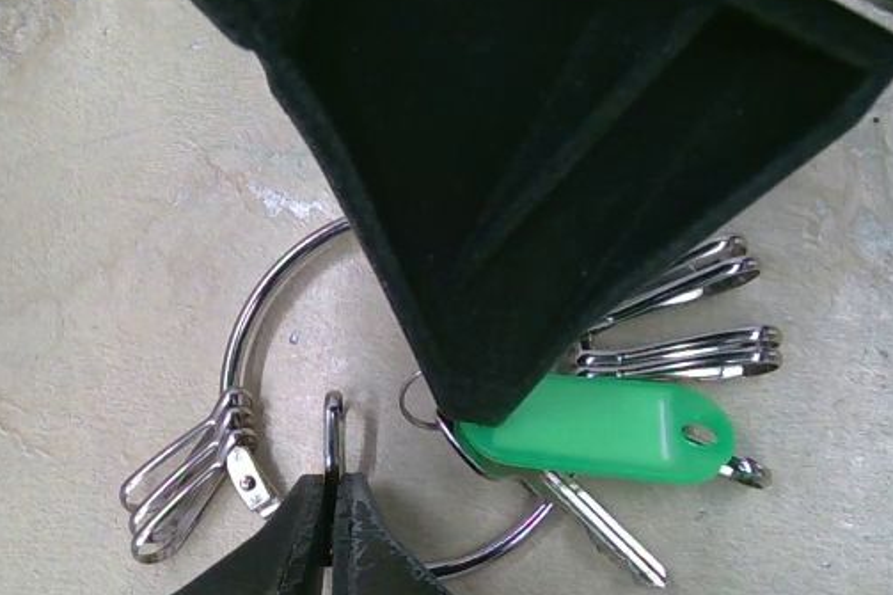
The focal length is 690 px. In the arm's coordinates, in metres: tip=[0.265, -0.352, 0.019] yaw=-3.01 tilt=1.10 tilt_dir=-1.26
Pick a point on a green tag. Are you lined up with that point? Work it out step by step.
Green tag: pixel (581, 425)
Where the gripper would land, going straight down: (343, 495)
Error right in the picture ≈ 0.052 m
Error up in the picture ≈ 0.010 m
Picture right, in the arm's axes = (cos(yaw), sin(yaw)) = (cos(-3.01), sin(-3.01)) = (-0.991, -0.131)
Picture up, in the arm's axes = (-sin(yaw), cos(yaw)) = (0.131, -0.991)
Move = error right × picture right + error up × picture up = 0.052 × (-0.991, -0.131) + 0.010 × (0.131, -0.991) = (-0.050, -0.017) m
Goal = tip + move = (0.265, -0.352) + (-0.050, -0.017) = (0.215, -0.369) m
Length of the move = √((-0.050)² + (-0.017)²) = 0.053 m
Lined up (within 0.02 m)? 0.053 ≥ 0.02, so no
